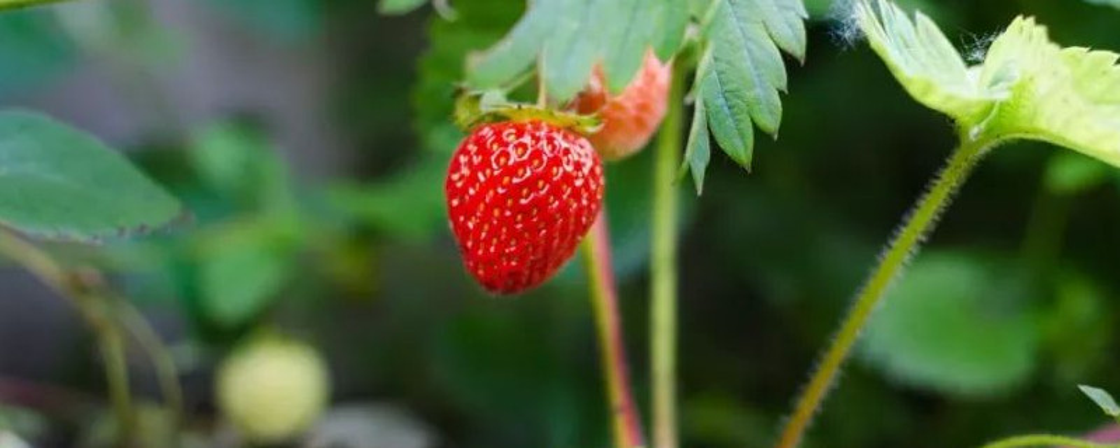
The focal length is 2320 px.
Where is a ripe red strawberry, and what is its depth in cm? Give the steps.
Location: (521, 200)
Edge pixels: (487, 290), (550, 125)
Apparent size = √((550 − 487)² + (290 − 125)²) = 177 px
Physical size ≈ 2.2 cm
Depth = focal length × physical size ÷ apparent size = 2320 × 2.2 ÷ 177 = 28.8 cm
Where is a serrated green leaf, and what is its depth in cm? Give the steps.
Location: (954, 328)
Edge pixels: (872, 319), (1035, 338)
Apparent size = √((1035 − 872)² + (338 − 319)²) = 164 px
Physical size ≈ 3.0 cm
Depth = focal length × physical size ÷ apparent size = 2320 × 3.0 ÷ 164 = 42.4 cm
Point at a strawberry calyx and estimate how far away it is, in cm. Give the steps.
Location: (515, 112)
Edge pixels: (455, 105), (601, 123)
Apparent size = √((601 − 455)² + (123 − 105)²) = 147 px
Physical size ≈ 1.8 cm
Depth = focal length × physical size ÷ apparent size = 2320 × 1.8 ÷ 147 = 28.4 cm
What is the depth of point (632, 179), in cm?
43.2
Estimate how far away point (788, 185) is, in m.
0.486
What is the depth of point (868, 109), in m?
0.475
